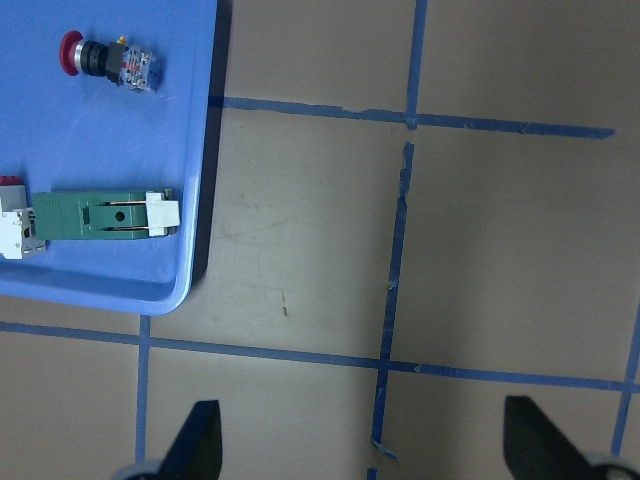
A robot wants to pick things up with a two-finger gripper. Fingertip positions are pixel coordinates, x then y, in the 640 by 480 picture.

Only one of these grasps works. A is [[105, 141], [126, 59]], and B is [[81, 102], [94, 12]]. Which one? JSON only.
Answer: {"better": "B", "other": "finger_hits_object"}

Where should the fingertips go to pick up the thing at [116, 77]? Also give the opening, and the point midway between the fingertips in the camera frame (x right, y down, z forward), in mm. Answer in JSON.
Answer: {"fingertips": [[111, 96], [121, 34]], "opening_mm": 56, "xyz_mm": [-188, -161, 422]}

